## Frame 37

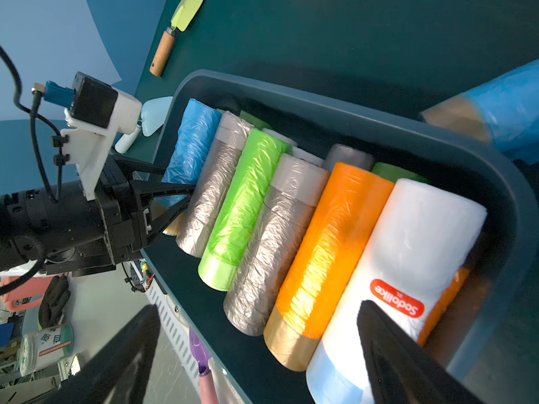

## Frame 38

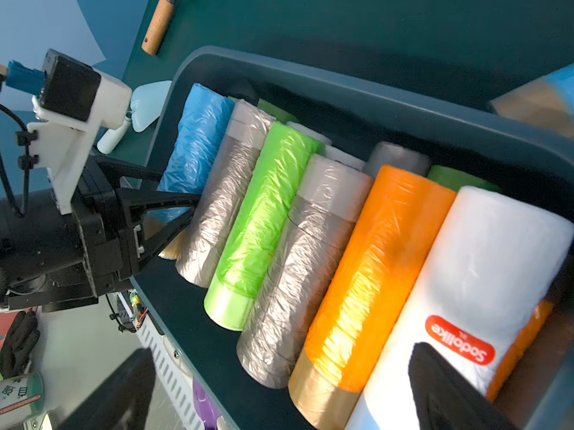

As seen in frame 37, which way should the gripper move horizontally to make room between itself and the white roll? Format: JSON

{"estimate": "left"}

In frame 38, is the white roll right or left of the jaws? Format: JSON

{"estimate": "right"}

